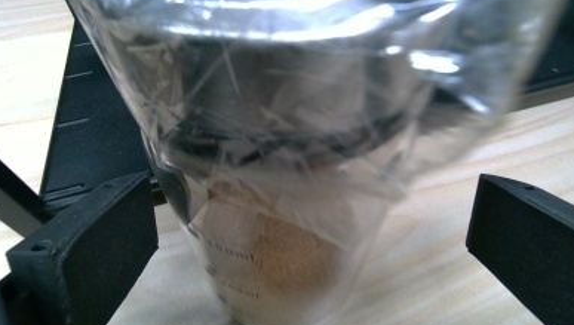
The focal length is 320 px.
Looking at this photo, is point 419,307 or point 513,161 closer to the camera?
point 419,307

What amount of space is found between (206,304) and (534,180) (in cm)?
19.2

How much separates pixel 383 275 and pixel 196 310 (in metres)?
0.082

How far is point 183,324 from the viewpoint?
0.128 m

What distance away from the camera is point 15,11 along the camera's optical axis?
312 millimetres

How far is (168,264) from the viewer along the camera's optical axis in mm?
145

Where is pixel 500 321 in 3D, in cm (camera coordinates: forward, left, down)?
(13.1, -8.7, 6.5)

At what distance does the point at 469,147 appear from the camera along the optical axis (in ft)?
0.675

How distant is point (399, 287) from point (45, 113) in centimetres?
25.0

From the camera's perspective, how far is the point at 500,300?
13.7 cm

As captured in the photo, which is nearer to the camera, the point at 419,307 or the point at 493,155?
the point at 419,307

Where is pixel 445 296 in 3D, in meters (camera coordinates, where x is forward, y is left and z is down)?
(0.137, -0.068, 0.057)

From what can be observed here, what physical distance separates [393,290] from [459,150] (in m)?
0.109

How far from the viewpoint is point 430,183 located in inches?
7.25

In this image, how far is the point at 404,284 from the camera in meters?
0.140

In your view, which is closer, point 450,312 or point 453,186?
point 450,312

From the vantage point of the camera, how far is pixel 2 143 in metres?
0.200

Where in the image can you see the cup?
(294,212)
